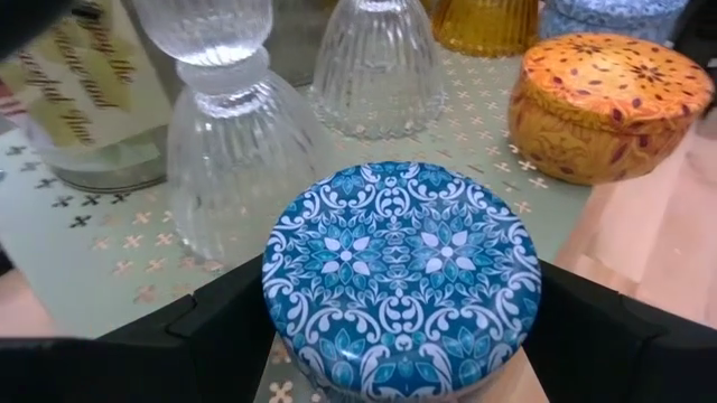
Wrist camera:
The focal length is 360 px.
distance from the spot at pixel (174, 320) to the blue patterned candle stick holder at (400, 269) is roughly 4.4 centimeters
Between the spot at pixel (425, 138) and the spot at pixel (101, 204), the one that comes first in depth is the spot at pixel (101, 204).
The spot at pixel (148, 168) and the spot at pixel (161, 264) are 4.1 centimeters apart.
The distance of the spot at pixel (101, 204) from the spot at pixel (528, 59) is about 18.2 centimeters.
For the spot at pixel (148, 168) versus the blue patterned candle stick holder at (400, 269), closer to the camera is the blue patterned candle stick holder at (400, 269).
